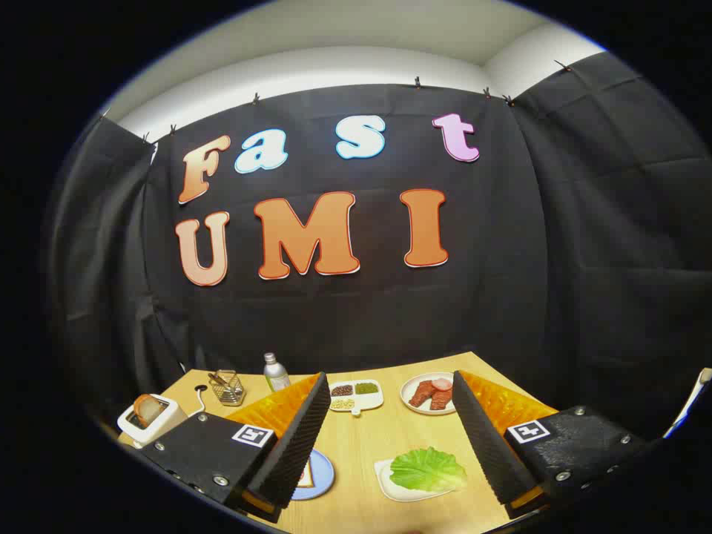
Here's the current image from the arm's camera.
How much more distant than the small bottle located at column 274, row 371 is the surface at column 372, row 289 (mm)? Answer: 283
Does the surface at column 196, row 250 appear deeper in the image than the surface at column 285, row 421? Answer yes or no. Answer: yes
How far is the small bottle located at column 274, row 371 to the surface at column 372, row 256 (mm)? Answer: 507
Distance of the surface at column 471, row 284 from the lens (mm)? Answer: 791
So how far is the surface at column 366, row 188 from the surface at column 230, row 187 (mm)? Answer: 554
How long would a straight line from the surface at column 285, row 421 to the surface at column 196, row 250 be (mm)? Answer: 1031
